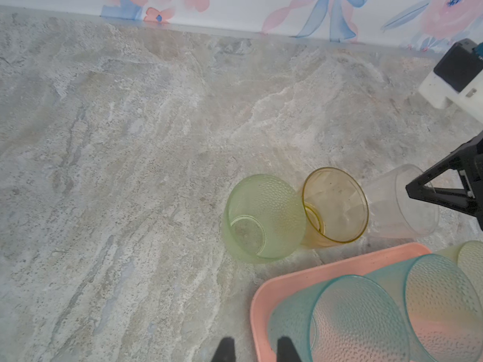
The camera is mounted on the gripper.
How far ahead, along the approach direction, is the frosted dimpled plastic tumbler @ (429, 286) from the gripper fingers in inches? Number only.
Answer: 3.8
From where this photo was taken, how far away is the salmon-pink tray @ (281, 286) in inches? Number only.
Answer: 11.3
Tell me the sideways offset of the frosted dimpled plastic tumbler @ (429, 286) relative to the end effector. Give it in inches. Number only. Count right as positive.
Answer: 5.4
Sideways, where's the salmon-pink tray compared to the fingertips in inches? Number only. Positive means right.
Answer: 1.1
